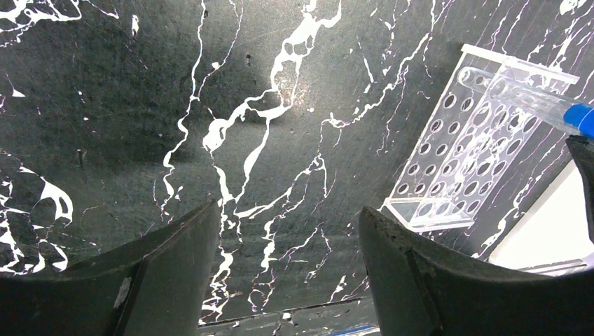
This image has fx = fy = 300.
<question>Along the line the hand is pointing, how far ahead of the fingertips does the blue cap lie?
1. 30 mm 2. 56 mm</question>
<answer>1</answer>
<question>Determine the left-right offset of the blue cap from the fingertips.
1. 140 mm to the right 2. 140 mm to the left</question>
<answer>1</answer>
